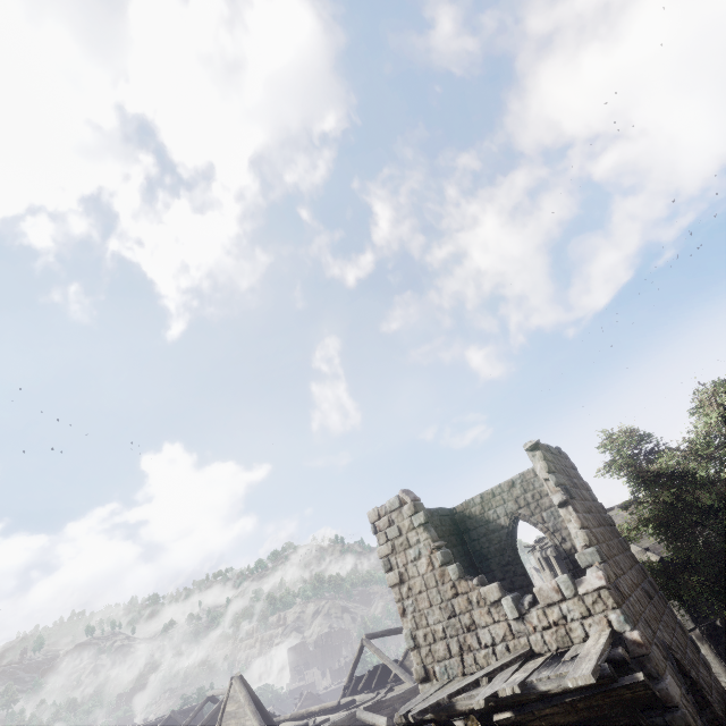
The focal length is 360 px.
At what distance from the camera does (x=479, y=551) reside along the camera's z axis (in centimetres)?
1557

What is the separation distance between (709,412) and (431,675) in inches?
526

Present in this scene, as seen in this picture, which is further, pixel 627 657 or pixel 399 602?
pixel 399 602

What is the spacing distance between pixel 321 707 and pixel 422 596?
20627mm

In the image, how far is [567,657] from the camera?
764 cm

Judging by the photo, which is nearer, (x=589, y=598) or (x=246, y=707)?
(x=589, y=598)

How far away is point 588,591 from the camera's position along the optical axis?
8461 mm

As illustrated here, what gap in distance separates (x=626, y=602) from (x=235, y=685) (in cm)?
2148

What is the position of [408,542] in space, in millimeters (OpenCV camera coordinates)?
(1492, 5839, 11789)

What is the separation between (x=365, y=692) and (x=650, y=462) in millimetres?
24690

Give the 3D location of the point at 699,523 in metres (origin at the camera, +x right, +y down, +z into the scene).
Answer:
(11.98, 5.72, 12.93)

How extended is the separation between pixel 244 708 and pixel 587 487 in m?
20.4

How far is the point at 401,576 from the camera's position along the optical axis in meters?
11.6

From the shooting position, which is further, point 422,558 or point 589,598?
point 422,558

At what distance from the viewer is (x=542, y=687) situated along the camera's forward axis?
22.8ft

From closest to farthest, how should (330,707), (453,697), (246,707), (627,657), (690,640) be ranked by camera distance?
(627,657)
(453,697)
(690,640)
(246,707)
(330,707)

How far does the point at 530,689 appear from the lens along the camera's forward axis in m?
7.06

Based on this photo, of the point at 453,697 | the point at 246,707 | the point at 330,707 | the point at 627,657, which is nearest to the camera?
the point at 627,657

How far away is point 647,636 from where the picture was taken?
820 cm

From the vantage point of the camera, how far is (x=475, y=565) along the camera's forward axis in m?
15.5

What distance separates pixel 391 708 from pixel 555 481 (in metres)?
18.2

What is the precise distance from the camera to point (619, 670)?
7.72 metres

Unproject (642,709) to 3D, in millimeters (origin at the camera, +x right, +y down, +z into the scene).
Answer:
(5699, 7063, 7398)
